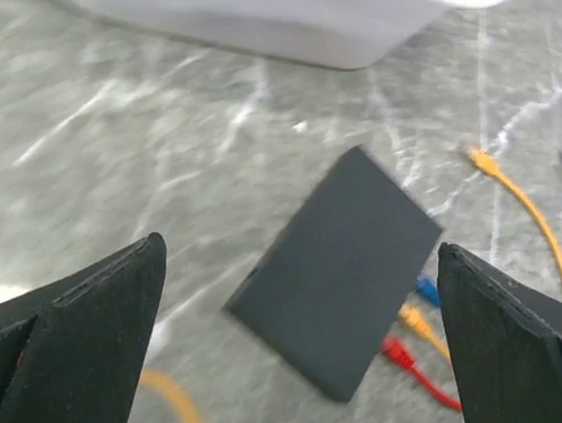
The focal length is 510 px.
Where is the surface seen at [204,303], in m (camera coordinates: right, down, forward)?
(-0.049, 0.058, 0.334)

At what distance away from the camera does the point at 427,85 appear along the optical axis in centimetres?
47.6

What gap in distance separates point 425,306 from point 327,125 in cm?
16.5

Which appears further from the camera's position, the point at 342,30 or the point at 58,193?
the point at 342,30

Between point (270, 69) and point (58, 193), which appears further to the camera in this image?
point (270, 69)

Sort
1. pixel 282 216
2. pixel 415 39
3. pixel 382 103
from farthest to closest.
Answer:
1. pixel 415 39
2. pixel 382 103
3. pixel 282 216

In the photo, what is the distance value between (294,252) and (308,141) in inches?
4.04

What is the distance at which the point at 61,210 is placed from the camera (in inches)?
12.36

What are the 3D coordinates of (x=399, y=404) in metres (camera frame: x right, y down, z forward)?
(0.087, 0.140, 0.371)

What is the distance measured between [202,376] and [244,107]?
191 millimetres

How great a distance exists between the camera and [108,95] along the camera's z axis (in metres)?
0.344

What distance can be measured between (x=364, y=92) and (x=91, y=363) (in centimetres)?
37.6

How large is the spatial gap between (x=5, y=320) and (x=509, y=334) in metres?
0.088

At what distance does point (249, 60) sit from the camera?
0.399 meters

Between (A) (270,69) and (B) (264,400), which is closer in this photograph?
(B) (264,400)

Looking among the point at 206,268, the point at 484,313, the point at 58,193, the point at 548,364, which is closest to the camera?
the point at 548,364

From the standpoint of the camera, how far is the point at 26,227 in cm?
30.4

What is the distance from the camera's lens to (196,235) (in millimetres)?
344

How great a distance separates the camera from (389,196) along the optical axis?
0.387m

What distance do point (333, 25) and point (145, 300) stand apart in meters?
0.268

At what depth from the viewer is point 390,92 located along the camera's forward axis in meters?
0.453

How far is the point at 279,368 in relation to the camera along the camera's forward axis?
0.342 meters

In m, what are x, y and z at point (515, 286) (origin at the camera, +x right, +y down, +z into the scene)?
(0.049, 0.016, 0.104)
